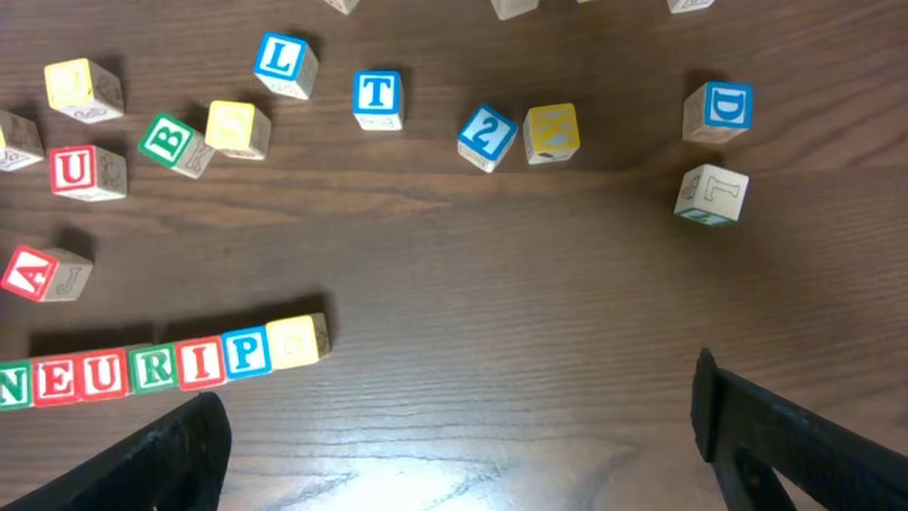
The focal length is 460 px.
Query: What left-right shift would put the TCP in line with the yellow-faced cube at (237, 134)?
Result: 14.1 cm to the left
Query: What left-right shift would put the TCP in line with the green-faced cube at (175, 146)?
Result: 18.3 cm to the left
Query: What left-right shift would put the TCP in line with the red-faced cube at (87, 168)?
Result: 24.1 cm to the left
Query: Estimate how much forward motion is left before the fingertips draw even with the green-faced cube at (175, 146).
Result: Approximately 23.0 cm
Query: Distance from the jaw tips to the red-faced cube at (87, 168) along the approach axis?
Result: Approximately 22.4 cm
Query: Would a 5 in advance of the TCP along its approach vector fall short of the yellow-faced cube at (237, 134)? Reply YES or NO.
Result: YES
